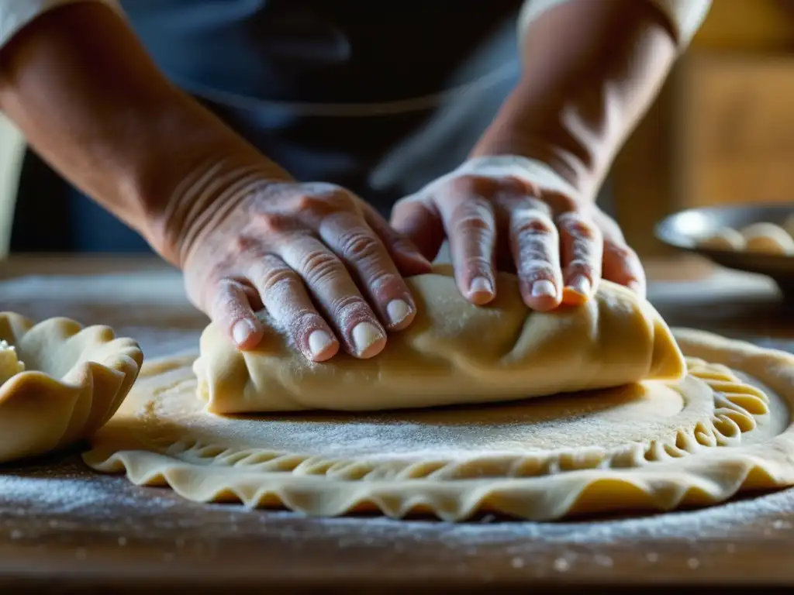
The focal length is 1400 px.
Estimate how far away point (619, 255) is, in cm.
82.9
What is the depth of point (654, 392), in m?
0.761
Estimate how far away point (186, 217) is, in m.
0.875
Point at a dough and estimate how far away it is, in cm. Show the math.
Location: (452, 357)
Edges: (201, 381), (666, 333)
Size in pixels = sqrt((666 - 201)^2 + (381 - 333)^2) = 467 px
Real size: about 24.5 cm
Depth = focal length * real size / size in pixels = 1400 * 24.5 / 467 = 73.4 cm
